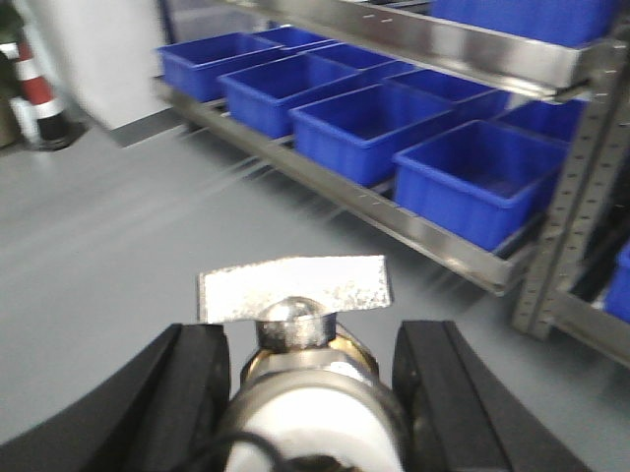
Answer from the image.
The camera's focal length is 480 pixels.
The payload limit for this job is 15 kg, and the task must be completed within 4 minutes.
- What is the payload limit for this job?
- 15 kg
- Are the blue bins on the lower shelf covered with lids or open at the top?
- Open at the top
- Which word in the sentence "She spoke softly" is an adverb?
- Softly
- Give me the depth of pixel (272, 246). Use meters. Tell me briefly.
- 1.83 m from the camera.
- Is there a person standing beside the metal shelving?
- No, there is no person beside the metal shelving.
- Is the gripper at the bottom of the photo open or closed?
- The gripper is open, with its two dark fingers apart.
